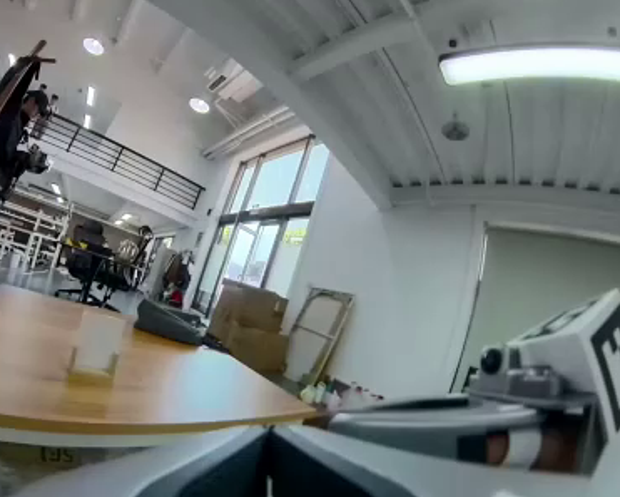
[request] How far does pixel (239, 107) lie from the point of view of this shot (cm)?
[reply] 559
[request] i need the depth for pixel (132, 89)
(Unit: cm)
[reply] 498
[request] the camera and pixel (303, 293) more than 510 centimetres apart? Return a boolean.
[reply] false
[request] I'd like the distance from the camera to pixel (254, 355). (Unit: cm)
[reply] 272
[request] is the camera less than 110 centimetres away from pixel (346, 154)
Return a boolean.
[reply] false
